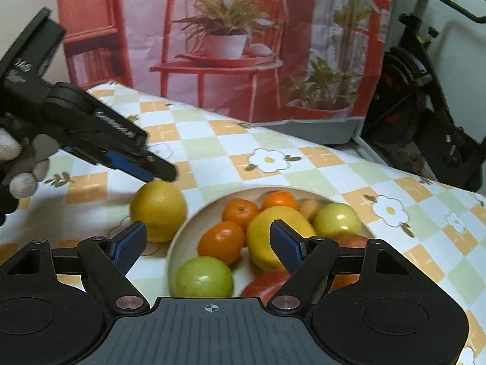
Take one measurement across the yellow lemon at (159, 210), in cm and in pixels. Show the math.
Physical size ≈ 5.1 cm
Edges: (141, 187), (176, 231)
Size in pixels = √((176 - 141)² + (231 - 187)²) = 56 px
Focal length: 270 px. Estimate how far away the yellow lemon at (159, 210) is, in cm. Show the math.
Depth = focal length × physical size / size in pixels = 270 × 5.1 / 56 = 24.6 cm
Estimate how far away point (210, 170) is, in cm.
34.3
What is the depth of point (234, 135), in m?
0.412
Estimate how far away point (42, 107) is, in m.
0.163
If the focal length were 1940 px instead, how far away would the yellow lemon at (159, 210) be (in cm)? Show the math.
Depth = focal length × physical size / size in pixels = 1940 × 5.1 / 56 = 176.7 cm
